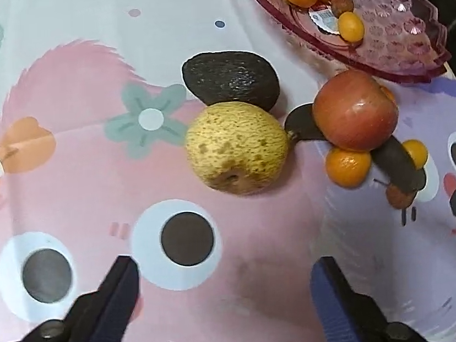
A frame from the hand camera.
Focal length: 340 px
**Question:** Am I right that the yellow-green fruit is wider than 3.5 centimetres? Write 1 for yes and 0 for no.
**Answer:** 1

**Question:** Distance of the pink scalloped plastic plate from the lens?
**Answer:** 35.1 centimetres

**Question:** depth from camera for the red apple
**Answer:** 22.6 centimetres

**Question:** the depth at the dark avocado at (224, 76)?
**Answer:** 25.2 centimetres

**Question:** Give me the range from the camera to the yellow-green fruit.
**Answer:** 21.7 centimetres

